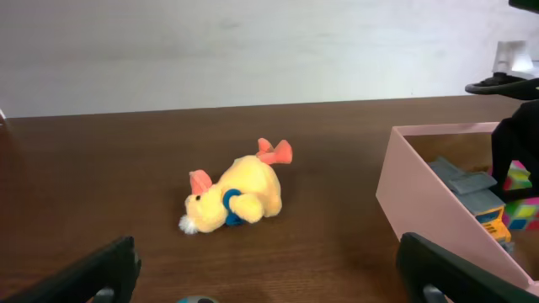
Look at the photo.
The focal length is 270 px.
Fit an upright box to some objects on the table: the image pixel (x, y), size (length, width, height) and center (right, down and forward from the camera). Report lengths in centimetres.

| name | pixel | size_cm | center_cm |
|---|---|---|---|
| yellow plush duck | [249, 190] | [14.6, 8.3, 6.5] | [-3.1, 5.0, 32.4] |

